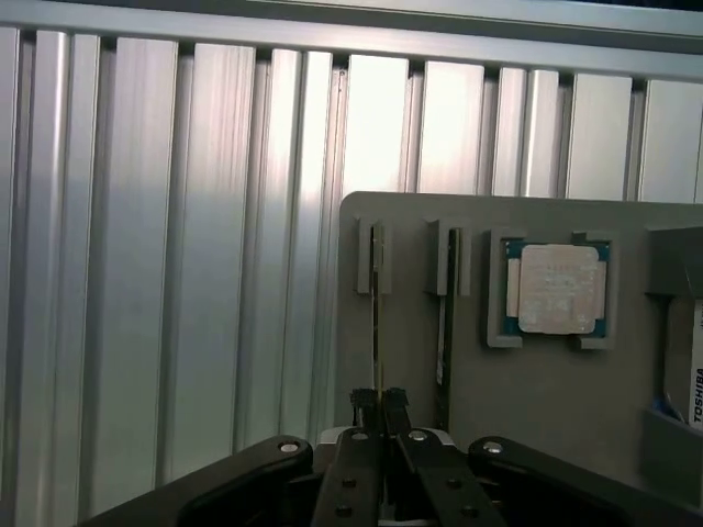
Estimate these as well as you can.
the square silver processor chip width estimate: 4.7cm
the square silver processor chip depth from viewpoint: 20.8cm
